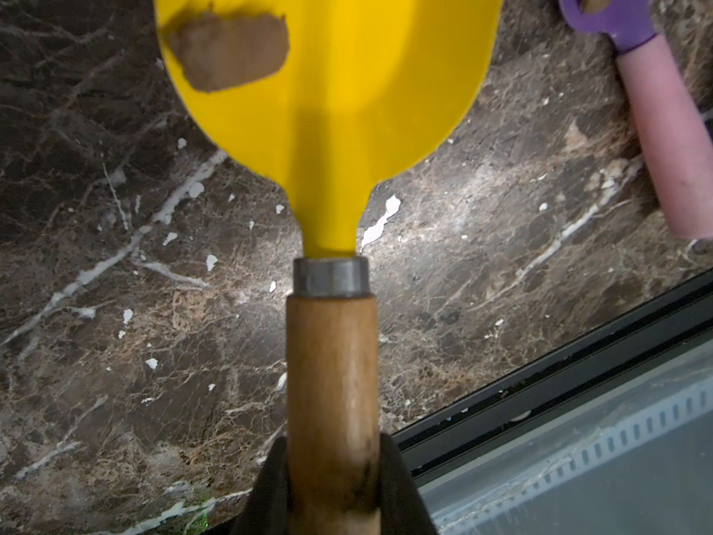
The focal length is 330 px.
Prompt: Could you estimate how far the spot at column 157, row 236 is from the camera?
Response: About 15.9 centimeters.

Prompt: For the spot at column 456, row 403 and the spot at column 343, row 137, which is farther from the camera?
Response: The spot at column 456, row 403.

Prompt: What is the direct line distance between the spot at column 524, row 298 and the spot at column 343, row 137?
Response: About 18.6 centimeters.

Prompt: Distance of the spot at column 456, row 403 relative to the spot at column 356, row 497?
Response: About 19.0 centimeters.

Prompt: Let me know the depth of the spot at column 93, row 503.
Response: About 20.7 centimeters.

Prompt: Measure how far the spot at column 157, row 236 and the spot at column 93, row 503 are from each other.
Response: About 18.6 centimeters.

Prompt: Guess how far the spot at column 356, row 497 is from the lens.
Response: About 7.0 centimeters.

